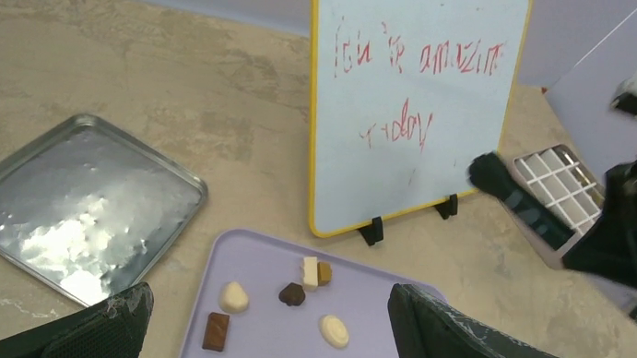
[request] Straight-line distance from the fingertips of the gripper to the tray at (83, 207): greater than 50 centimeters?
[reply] No.
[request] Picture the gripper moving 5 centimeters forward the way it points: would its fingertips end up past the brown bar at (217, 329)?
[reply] No.
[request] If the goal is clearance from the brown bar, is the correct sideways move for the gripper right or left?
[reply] Right.
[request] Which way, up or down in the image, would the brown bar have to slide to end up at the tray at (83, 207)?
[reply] Up.
